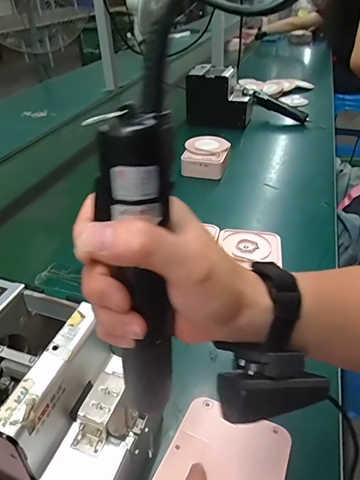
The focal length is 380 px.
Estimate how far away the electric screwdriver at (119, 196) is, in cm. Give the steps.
Opposite edges: (132, 107), (134, 407)
Real size parallel to the image plane ≈ 17.5 cm
Size in the image = sqrt((134 - 132)^2 + (407 - 107)^2) = 300 px
Distance from the camera = focal length * real size / size in the image = 380 * 17.5 / 300 = 22.2 cm
